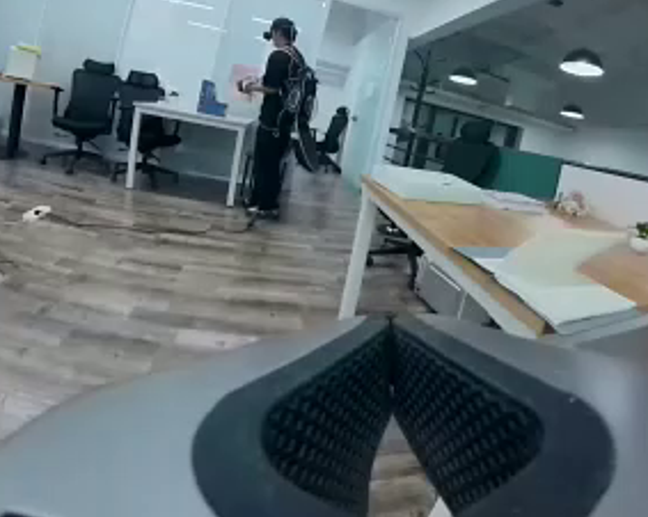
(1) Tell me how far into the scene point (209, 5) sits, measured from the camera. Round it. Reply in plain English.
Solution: 294 centimeters, roughly.
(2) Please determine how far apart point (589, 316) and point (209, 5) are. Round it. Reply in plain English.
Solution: It comes to 401 centimeters.
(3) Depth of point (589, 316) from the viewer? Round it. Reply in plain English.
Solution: Close to 42 centimeters.
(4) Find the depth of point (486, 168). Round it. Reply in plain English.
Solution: The depth is 199 centimeters.
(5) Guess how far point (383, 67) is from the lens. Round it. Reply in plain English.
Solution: That's 360 centimeters.
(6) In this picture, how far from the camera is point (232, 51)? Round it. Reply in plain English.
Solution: 319 centimeters, roughly.
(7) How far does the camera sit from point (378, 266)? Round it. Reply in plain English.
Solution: 241 centimeters.
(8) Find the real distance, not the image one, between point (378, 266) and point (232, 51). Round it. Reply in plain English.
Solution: My estimate is 270 centimeters.
